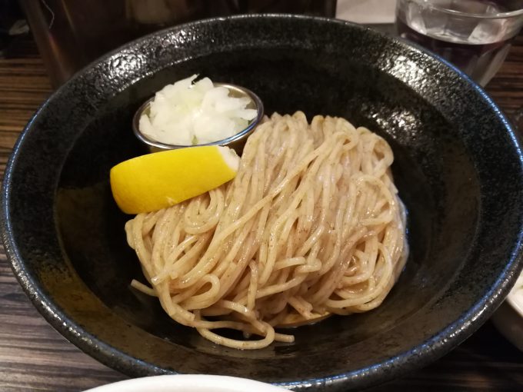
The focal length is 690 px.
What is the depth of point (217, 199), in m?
0.317
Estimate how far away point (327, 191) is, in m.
0.317
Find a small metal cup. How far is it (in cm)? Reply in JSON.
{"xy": [228, 141], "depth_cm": 33.6}
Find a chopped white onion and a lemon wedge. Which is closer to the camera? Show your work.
Chopped white onion: at (195, 113), depth ≈ 34.6 cm
Lemon wedge: at (170, 177), depth ≈ 31.0 cm
Depths: 31.0 < 34.6
Closer: lemon wedge
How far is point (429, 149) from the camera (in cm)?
33.7
